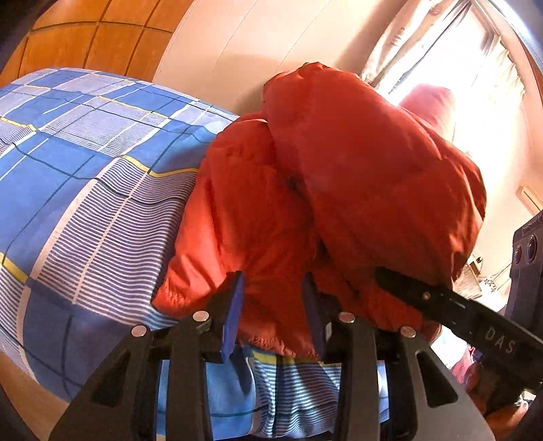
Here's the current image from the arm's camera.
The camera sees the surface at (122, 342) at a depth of 0.055 m.
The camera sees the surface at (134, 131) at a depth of 0.205 m.
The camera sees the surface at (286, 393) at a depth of 0.115 m.
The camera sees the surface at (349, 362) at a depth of 0.053 m.
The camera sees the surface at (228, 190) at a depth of 0.140 m.
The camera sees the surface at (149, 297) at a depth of 0.107 m.
